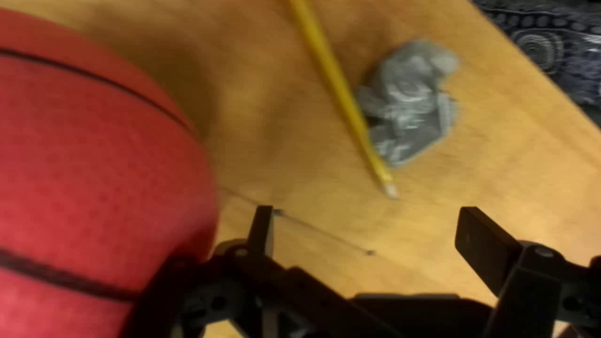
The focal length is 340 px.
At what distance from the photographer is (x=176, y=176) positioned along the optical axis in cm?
10.1

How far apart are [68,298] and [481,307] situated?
99 millimetres

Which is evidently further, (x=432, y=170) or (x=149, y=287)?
(x=432, y=170)

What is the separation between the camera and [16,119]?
0.07 metres

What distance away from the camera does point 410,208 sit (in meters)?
0.21

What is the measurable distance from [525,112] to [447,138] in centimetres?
5.3

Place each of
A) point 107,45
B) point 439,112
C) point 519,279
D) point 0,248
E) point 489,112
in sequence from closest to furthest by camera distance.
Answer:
point 0,248 → point 519,279 → point 107,45 → point 439,112 → point 489,112

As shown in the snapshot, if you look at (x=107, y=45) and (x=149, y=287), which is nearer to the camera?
(x=149, y=287)

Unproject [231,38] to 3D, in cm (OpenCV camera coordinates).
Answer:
(-3.1, -5.7, 14.9)

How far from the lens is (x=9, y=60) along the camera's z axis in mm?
77

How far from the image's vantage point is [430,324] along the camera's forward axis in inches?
3.33

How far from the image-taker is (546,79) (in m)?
0.20

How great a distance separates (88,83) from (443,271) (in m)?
0.24

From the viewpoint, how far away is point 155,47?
0.468ft

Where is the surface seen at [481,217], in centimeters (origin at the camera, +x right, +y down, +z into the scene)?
(7.5, 2.0, 14.4)

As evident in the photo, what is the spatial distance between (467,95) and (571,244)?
0.567ft

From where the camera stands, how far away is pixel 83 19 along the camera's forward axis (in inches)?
5.21

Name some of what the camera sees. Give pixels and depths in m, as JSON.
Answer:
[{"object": "crumpled grey wrapper", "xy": [408, 101], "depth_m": 0.157}, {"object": "pencil", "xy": [345, 101], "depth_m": 0.164}]
